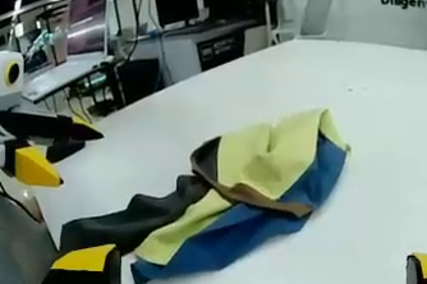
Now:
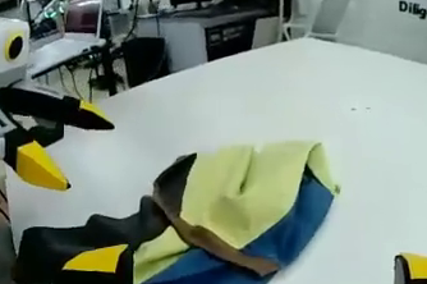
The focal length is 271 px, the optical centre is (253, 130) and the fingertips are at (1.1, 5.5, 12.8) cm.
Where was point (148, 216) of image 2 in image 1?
[187, 189]
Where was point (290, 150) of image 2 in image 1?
[304, 117]
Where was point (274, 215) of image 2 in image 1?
[300, 166]
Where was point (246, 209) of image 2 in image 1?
[275, 164]
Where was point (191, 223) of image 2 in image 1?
[228, 184]
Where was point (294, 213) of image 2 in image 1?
[316, 165]
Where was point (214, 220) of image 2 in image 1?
[250, 177]
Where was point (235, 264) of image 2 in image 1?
[275, 209]
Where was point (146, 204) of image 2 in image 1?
[182, 181]
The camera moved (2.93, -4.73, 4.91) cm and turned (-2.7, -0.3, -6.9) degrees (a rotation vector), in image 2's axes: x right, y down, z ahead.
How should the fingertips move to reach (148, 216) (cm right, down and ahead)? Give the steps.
Same point in image 1: (187, 189)
Lens distortion: too large to triangulate
Depth ~ 25.8 cm
Right of the camera ~ -10.9 cm
Down from the camera ~ 9.0 cm
Offset = (right, down, depth) - fingertips = (-10.9, 9.0, 25.8) - (1.1, 5.5, 12.8) = (-12.0, 3.5, 13.0) cm
Between the fingers? no
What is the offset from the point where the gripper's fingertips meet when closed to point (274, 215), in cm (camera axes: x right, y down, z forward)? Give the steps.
Same point in image 1: (300, 166)
Lens distortion: small
Corrected for the turn = (300, 166) rotated by (2.7, 0.3, 6.9) degrees = (297, 159)
Parallax in y = 159 - 215 = -56 px
Pixels from centre = 159 - 130 = 29 px
Depth = (focal length * move down - pixels from centre * move ahead) / parallax = (271 * (-4.73) - 29 * 4.91) / (-56) = (-1281.83 - 142.39) / (-56) = -1424.22 / (-56) = 25.4 cm
Right of the camera ~ 2.1 cm
Down from the camera ~ 8.2 cm
Offset = (right, down, depth) - fingertips = (2.1, 8.2, 25.4) - (1.1, 5.5, 12.8) = (1.0, 2.7, 12.6) cm
Between the fingers? no
